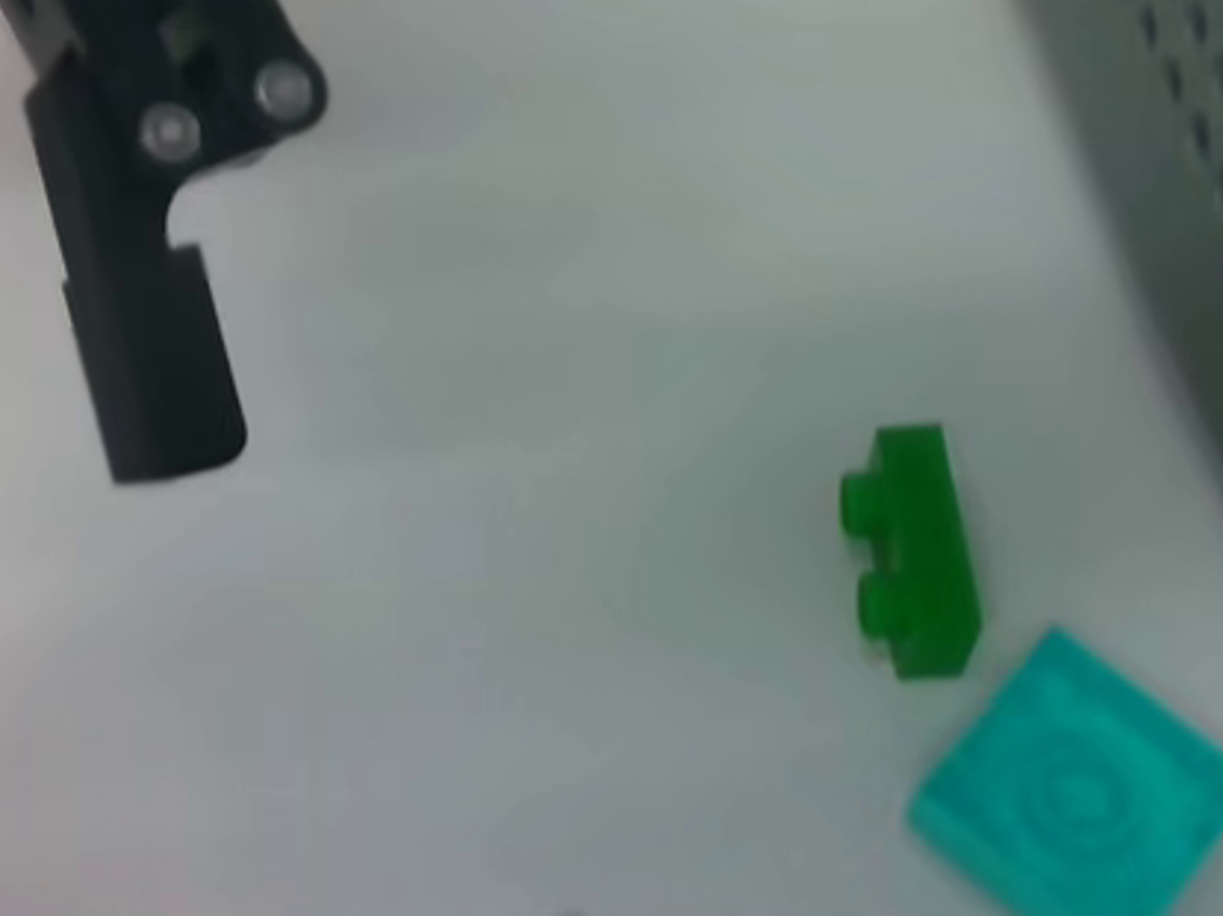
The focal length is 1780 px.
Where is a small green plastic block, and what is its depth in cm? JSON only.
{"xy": [920, 608], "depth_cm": 23.2}
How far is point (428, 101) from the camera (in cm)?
29.0
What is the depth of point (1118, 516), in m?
0.257
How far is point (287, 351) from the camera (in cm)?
26.2
